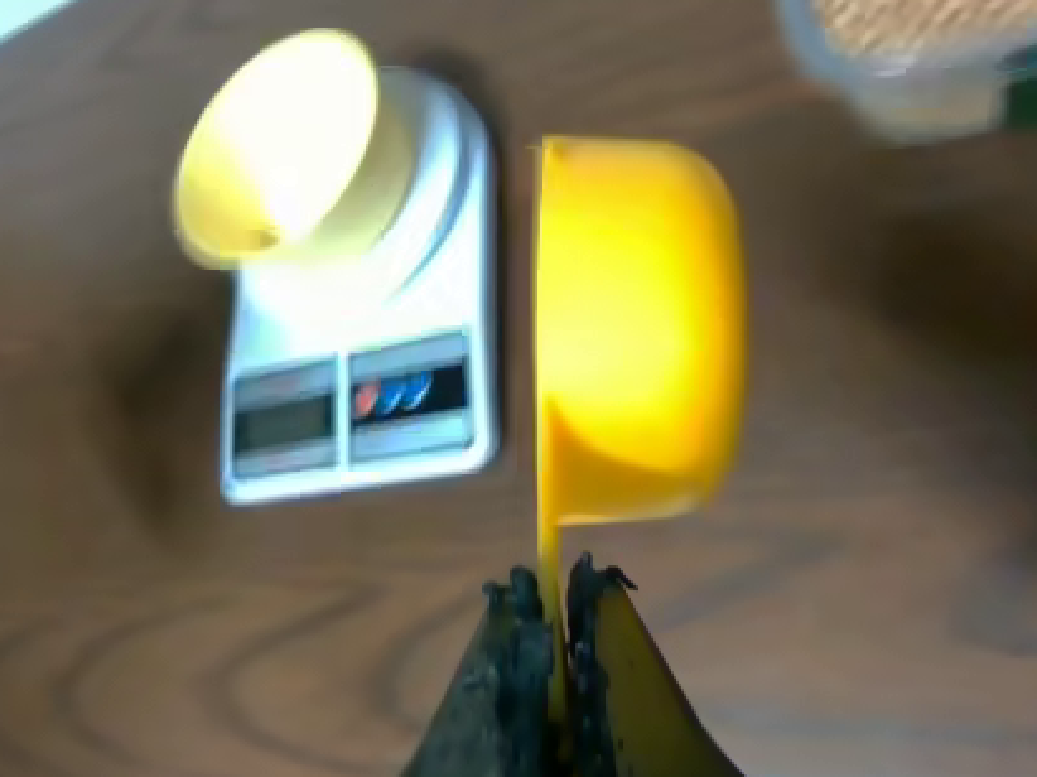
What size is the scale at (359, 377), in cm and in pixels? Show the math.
Real size ~ 21.1 cm
Opposite edges: (312, 34), (379, 486)
Apparent size = sqrt((379 - 312)**2 + (486 - 34)**2) = 457 px
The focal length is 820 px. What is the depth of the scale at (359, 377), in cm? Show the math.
Depth = focal length * real size / apparent size = 820 * 21.1 / 457 = 37.9 cm
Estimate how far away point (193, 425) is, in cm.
45.3
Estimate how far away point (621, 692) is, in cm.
6.9
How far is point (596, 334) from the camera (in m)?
0.097
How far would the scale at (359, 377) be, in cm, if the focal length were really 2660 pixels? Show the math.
Depth = focal length * real size / apparent size = 2660 * 21.1 / 457 = 122.8 cm
